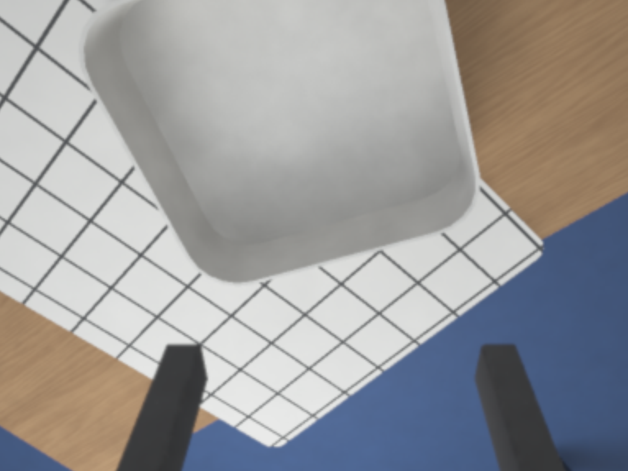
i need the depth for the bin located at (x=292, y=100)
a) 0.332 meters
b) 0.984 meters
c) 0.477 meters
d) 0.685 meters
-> a
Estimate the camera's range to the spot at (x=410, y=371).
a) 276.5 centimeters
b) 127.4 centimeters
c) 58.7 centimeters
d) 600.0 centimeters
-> b
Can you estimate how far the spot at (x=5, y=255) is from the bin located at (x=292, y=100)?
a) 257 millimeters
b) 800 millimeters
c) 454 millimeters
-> a
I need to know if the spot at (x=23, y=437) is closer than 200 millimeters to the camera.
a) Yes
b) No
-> b
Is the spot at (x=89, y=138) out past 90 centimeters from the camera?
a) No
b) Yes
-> a
